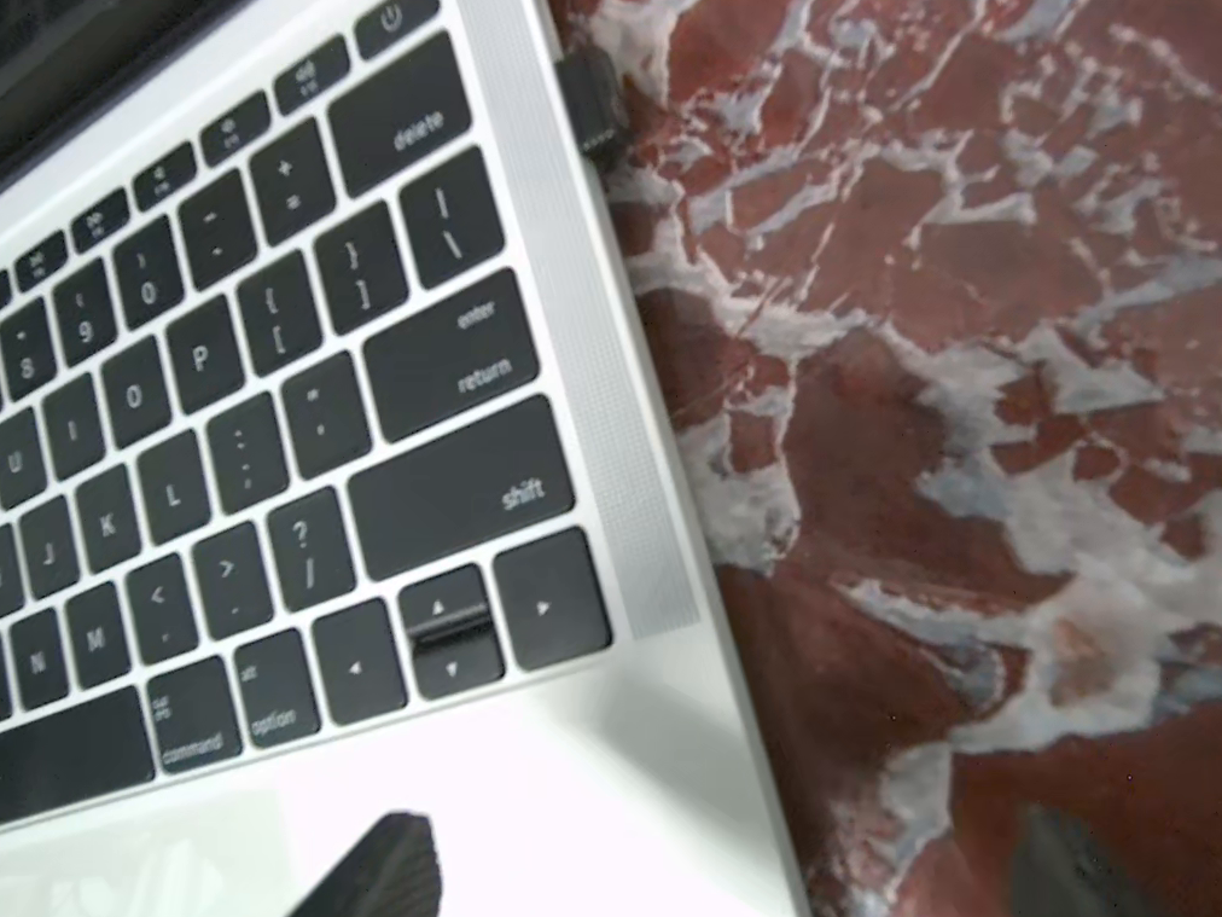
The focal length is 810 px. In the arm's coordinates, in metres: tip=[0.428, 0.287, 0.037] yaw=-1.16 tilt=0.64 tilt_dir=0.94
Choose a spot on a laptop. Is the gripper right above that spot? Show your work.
Laptop: pixel (172, 530)
Where the gripper would land: (756, 815)
Error right in the image ≈ -0.111 m
Error up in the image ≈ 0.030 m
Image right, in the arm's axes = (cos(yaw), sin(yaw)) = (cos(-1.16), sin(-1.16)) = (0.399, -0.917)
Image up, in the arm's axes = (-sin(yaw), cos(yaw)) = (0.917, 0.399)
Move = error right · image right + error up · image up = -0.111 · (0.399, -0.917) + 0.030 · (0.917, 0.399) = (-0.017, 0.114) m
Goal = tip + move = (0.428, 0.287) + (-0.017, 0.114) = (0.411, 0.401) m
Length of the move = √((-0.017)² + 0.114²) = 0.115 m
Lined up (within 0.02 m)? 0.115 ≥ 0.02, so no
